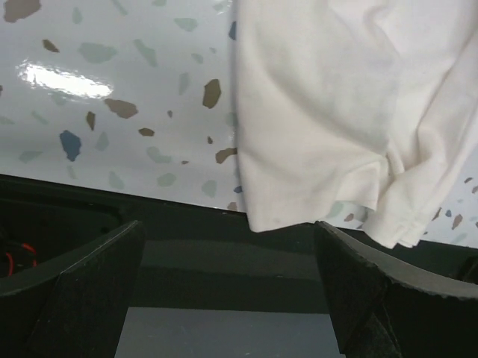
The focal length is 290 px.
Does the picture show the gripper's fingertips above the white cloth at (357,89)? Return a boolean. false
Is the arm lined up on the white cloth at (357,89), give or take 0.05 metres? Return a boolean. false
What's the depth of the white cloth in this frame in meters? about 0.229 metres
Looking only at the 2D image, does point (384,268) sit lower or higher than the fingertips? lower
